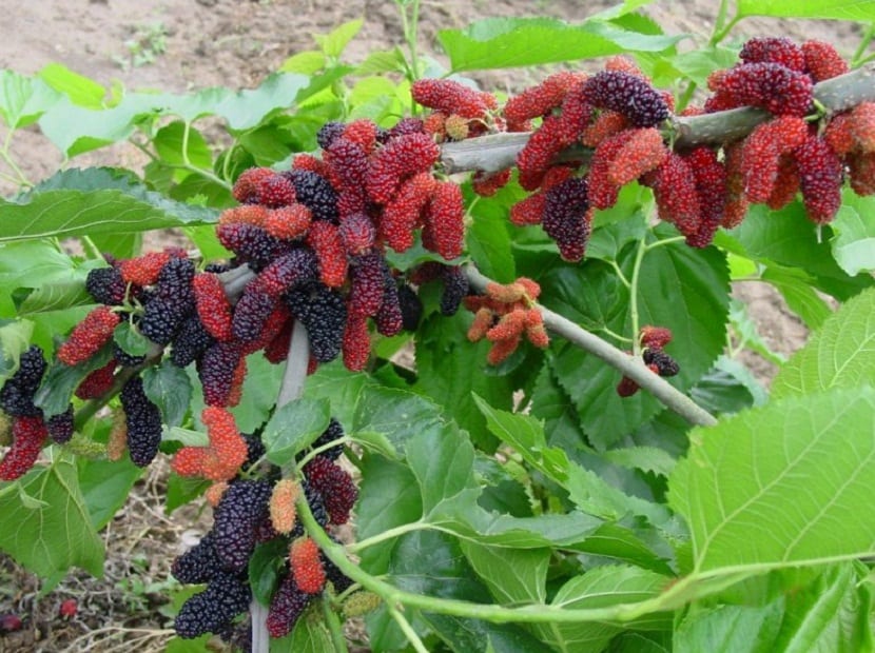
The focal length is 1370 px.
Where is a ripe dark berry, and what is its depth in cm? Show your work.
Pixel: (140, 422)
Edge pixels: (134, 376), (147, 464)
Size in the image = sqrt((147 - 134)**2 + (464 - 376)**2) = 89 px
True size ~ 2.6 cm
Depth = focal length * true size / size in the image = 1370 * 2.6 / 89 = 40.0 cm
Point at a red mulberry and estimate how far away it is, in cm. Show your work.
Pixel: (763, 90)
Edge pixels: (717, 90), (812, 91)
Size in the image = sqrt((812 - 717)**2 + (91 - 90)**2) = 95 px
True size ~ 2.5 cm
Depth = focal length * true size / size in the image = 1370 * 2.5 / 95 = 36.1 cm
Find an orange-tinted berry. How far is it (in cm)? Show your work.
Pixel: (89, 336)
Edge pixels: (62, 362), (113, 312)
Size in the image = sqrt((113 - 62)**2 + (362 - 312)**2) = 71 px
True size ~ 2.0 cm
Depth = focal length * true size / size in the image = 1370 * 2.0 / 71 = 38.6 cm
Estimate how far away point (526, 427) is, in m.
0.434
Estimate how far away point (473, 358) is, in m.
0.585
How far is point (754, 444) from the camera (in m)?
0.330
